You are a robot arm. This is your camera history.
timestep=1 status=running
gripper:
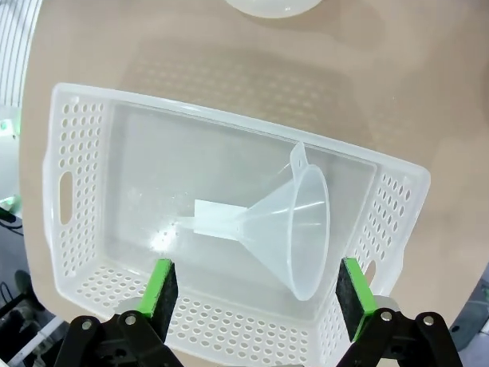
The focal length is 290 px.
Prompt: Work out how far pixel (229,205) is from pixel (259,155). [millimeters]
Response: approx. 54mm

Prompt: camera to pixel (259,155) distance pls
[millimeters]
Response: approx. 253mm

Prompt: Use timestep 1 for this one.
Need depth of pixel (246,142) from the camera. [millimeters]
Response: approx. 252mm

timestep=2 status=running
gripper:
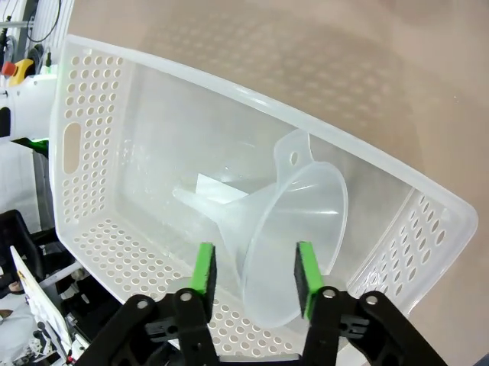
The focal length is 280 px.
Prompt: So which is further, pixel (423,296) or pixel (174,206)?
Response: pixel (174,206)

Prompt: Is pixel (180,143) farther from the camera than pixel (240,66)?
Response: yes

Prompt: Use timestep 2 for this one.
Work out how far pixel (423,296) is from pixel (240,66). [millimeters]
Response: approx. 186mm

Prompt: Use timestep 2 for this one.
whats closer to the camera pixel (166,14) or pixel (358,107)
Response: pixel (358,107)

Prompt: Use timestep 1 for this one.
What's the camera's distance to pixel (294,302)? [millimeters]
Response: approx. 284mm

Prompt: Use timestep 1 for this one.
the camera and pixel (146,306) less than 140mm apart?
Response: yes

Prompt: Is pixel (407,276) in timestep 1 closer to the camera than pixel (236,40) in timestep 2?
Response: no

